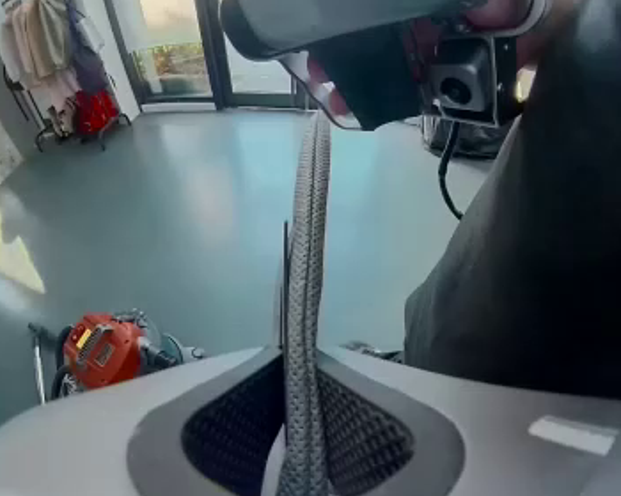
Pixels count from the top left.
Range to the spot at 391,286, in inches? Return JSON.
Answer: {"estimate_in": 50.9}
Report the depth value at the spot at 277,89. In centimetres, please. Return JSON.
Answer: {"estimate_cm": 212.8}
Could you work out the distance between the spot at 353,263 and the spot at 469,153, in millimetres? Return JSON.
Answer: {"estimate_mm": 1401}
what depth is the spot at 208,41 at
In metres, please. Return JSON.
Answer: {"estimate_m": 1.727}
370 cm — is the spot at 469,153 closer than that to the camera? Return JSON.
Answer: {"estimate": true}
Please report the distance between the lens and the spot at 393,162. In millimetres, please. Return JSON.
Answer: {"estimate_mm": 1856}
